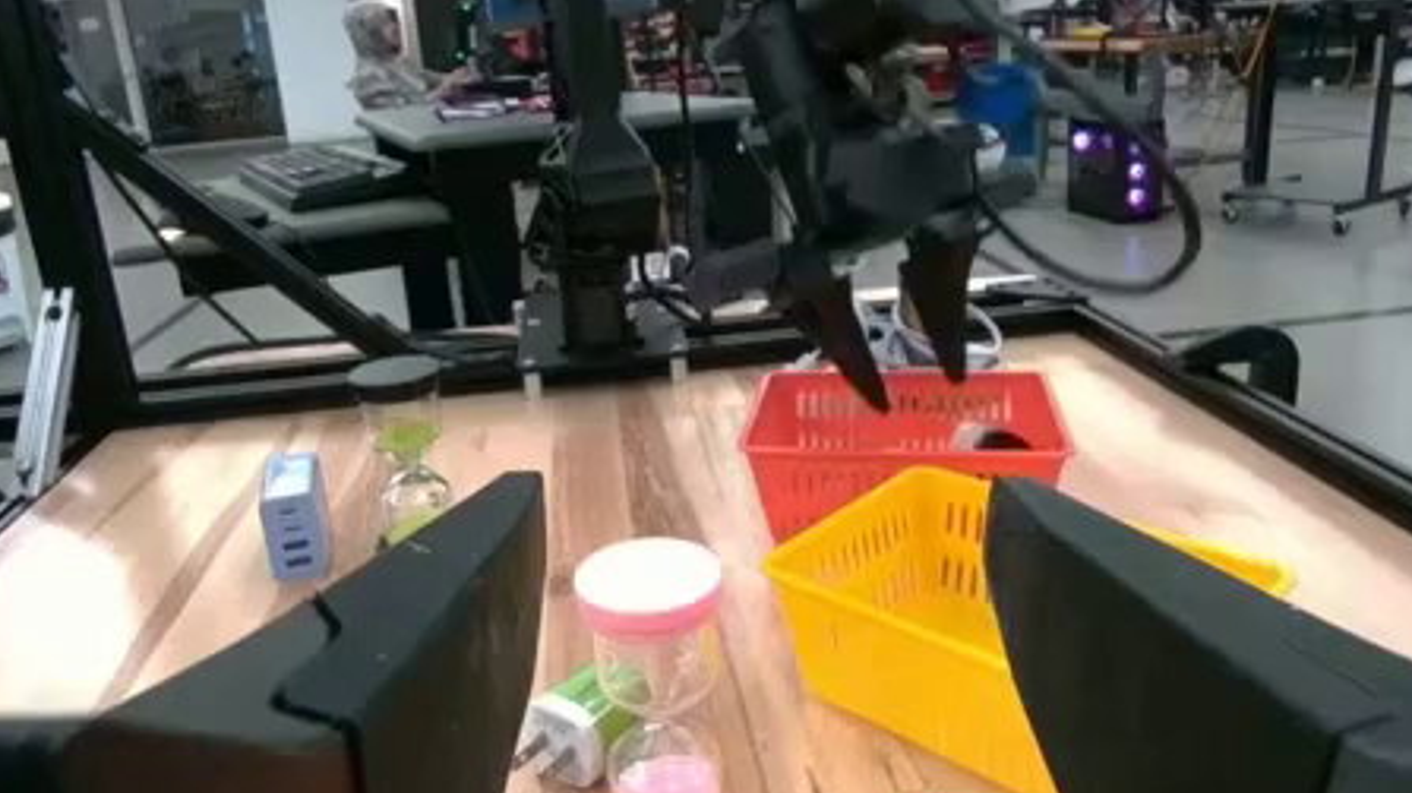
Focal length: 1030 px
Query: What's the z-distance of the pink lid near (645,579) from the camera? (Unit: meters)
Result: Approximately 0.30 meters.
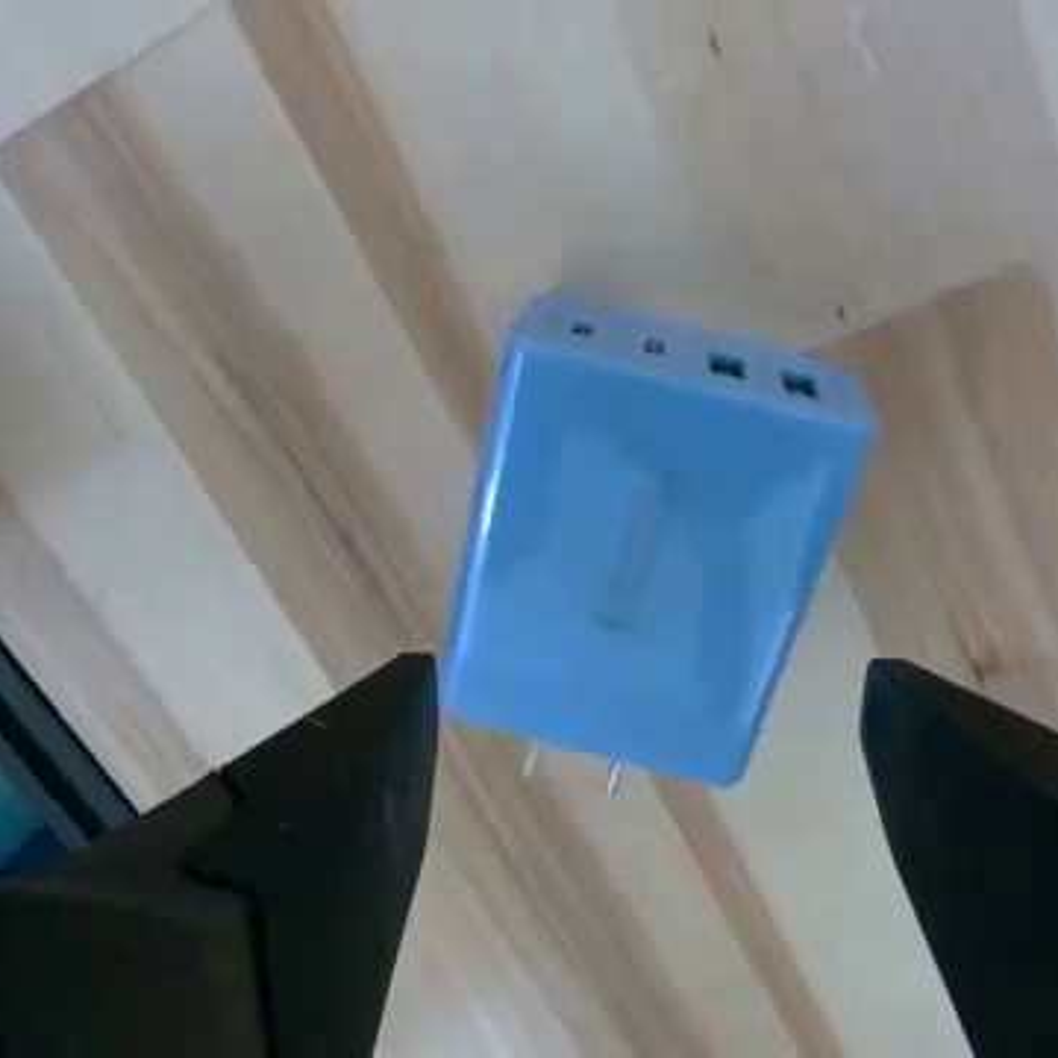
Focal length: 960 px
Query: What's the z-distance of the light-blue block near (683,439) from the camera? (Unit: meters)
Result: Approximately 0.11 meters.
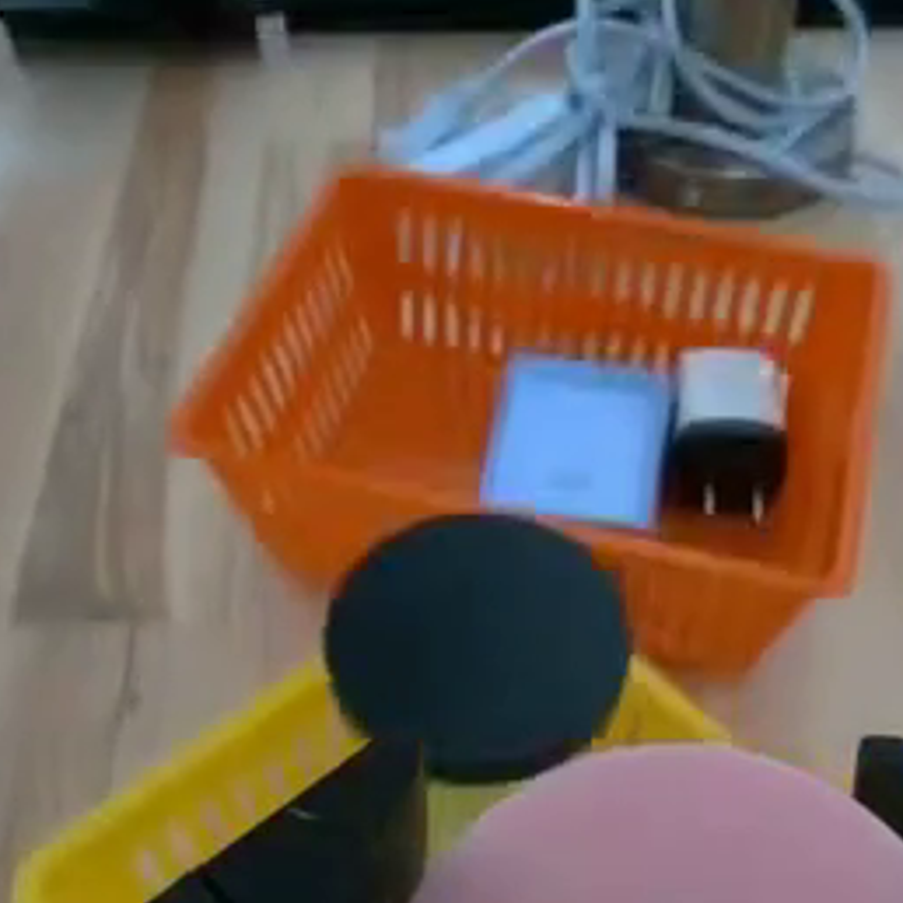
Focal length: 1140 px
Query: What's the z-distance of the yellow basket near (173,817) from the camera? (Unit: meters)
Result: Approximately 0.21 meters.
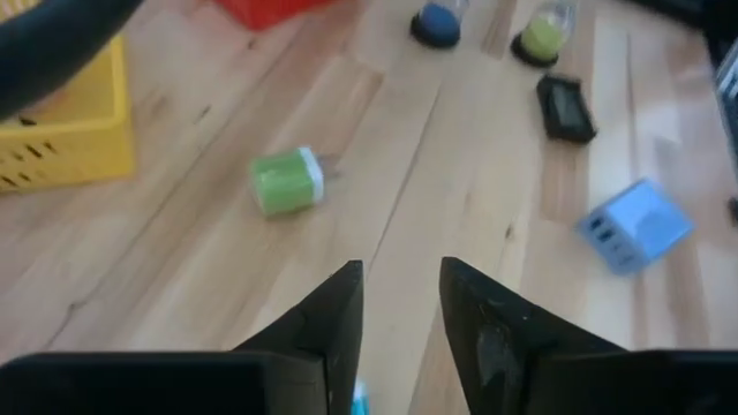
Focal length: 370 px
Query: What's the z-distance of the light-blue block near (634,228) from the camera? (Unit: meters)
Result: Approximately 0.23 meters.
